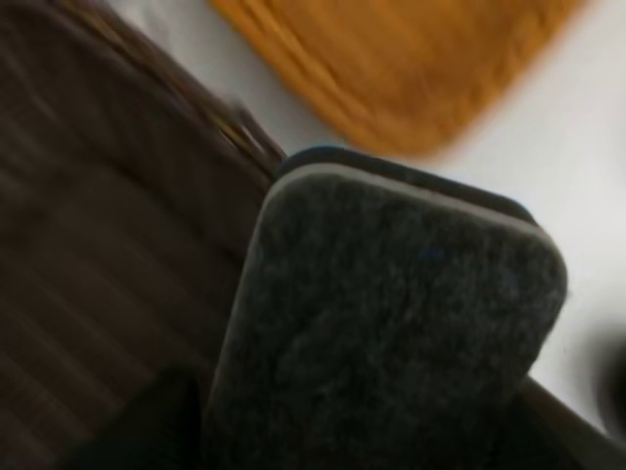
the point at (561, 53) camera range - 12.2 in
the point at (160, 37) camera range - 13.0 in
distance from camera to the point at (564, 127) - 11.7 in
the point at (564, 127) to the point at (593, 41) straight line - 2.0 in
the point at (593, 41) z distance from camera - 12.1 in
